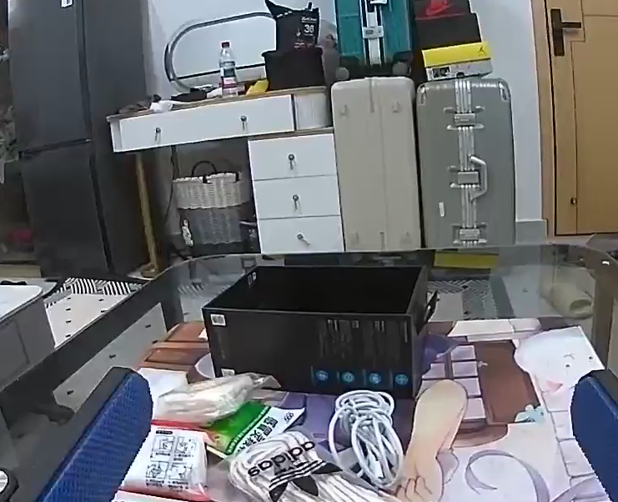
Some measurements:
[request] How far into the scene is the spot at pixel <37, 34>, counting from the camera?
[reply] 198 cm.
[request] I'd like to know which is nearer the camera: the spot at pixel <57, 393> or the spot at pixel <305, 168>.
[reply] The spot at pixel <57, 393>.
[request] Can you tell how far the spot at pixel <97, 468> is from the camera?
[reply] 8 cm.
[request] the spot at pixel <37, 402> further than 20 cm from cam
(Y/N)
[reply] Y.
